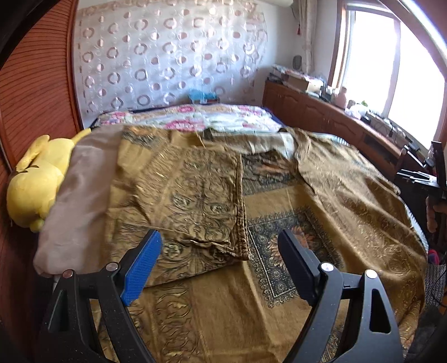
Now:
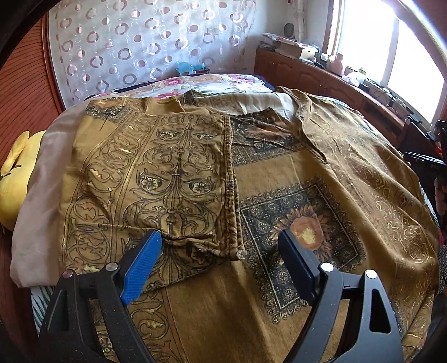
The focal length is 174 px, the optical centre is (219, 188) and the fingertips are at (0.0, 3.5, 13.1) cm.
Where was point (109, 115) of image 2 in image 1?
[144, 143]
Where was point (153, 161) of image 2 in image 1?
[182, 186]
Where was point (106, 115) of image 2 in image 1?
[141, 142]
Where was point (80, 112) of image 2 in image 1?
[115, 133]
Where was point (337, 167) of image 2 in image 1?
[325, 198]
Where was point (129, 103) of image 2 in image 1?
[158, 133]
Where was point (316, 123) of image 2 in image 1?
[312, 161]
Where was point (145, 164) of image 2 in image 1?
[176, 187]
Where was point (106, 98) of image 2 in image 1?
[138, 126]
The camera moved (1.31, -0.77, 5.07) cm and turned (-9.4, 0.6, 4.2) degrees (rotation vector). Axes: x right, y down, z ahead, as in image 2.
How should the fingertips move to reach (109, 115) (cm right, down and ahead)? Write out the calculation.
Same point in image 1: (144, 143)
Lens distortion: too large to triangulate
Depth ≈ 16.0 cm
Right of the camera ≈ -12.7 cm
Down from the camera ≈ -8.4 cm
Offset = (right, down, depth) - fingertips = (-12.7, -8.4, 16.0) - (0.0, 3.5, 13.1) = (-12.7, -11.9, 2.9) cm
Would closing now pinch that exact spot? no
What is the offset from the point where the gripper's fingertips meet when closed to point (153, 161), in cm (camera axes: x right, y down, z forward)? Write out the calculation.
Same point in image 1: (182, 186)
Lens distortion: too large to triangulate
Depth ≈ 14.6 cm
Right of the camera ≈ -5.8 cm
Down from the camera ≈ -2.4 cm
Offset = (right, down, depth) - fingertips = (-5.8, -2.4, 14.6) - (0.0, 3.5, 13.1) = (-5.8, -5.9, 1.5) cm
Would closing now pinch that exact spot? no
